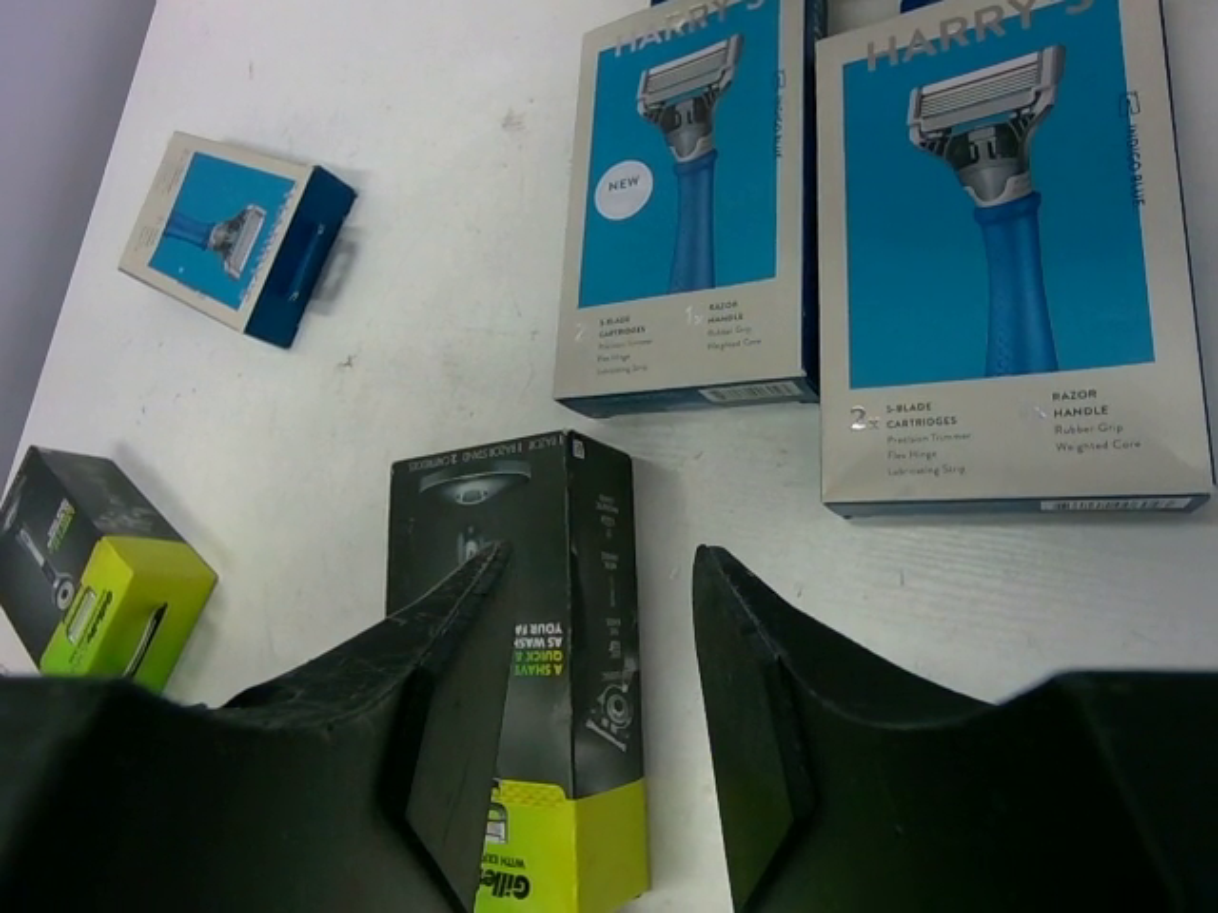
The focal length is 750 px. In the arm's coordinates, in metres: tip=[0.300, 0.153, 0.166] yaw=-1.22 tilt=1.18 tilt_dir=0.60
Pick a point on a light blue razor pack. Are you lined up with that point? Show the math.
Light blue razor pack: pixel (235, 236)
Going straight down, the gripper lands at: (820, 590)
Gap right in the image ~ -0.356 m
Gap up in the image ~ 0.236 m
Image right, in the arm's axes = (cos(yaw), sin(yaw)) = (cos(-1.22), sin(-1.22)) = (0.344, -0.939)
Image up, in the arm's axes = (-sin(yaw), cos(yaw)) = (0.939, 0.344)
Move = gap right * image right + gap up * image up = -0.356 * (0.344, -0.939) + 0.236 * (0.939, 0.344) = (0.099, 0.415) m
New position = tip + move = (0.300, 0.153) + (0.099, 0.415) = (0.399, 0.568) m
Length of the move = sqrt(0.099**2 + 0.415**2) = 0.427 m
Lined up (within 0.02 m)? 0.427 >= 0.02, so no
